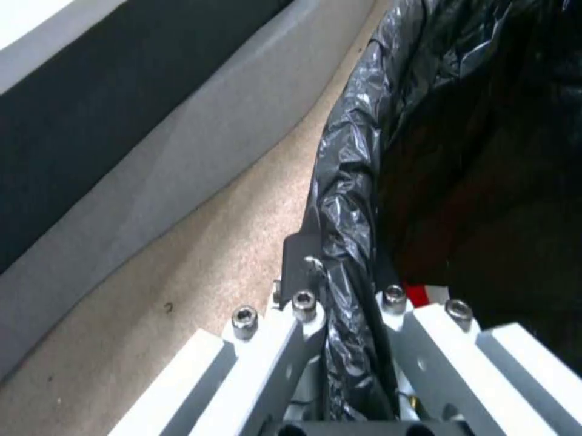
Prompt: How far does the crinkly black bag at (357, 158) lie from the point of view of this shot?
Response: 119 mm.

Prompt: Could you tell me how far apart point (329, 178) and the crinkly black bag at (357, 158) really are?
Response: 13 mm.

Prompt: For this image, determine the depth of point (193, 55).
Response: 427 mm.

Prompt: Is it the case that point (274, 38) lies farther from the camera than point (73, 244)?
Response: Yes.

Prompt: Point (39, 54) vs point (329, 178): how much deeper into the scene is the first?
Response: 147 mm.

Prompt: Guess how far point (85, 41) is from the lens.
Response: 300 mm.

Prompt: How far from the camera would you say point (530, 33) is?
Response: 147 mm.

